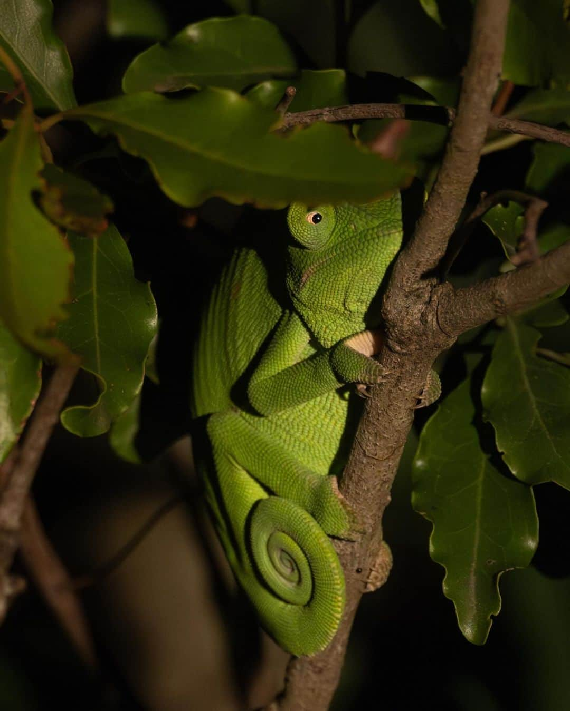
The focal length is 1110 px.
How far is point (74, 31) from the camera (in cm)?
47.4
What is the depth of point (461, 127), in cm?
25.2
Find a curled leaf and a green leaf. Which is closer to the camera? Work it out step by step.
Curled leaf: at (106, 330), depth ≈ 32.7 cm
Green leaf: at (241, 150), depth ≈ 25.5 cm
Comparison: 25.5 < 32.7
Answer: green leaf
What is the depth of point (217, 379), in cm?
38.7
